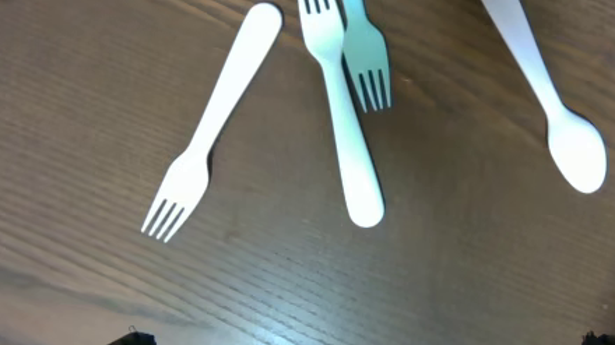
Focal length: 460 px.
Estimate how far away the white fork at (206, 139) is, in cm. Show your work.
Real size: about 16.3 cm
Opposite edges: (158, 237), (273, 6)
Apparent size = sqrt((273 - 158)^2 + (237 - 6)^2) = 258 px
Distance from the camera = focal length * real size / apparent size = 460 * 16.3 / 258 = 29.1 cm
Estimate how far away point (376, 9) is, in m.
0.289
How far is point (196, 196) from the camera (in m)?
0.284
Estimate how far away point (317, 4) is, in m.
0.285
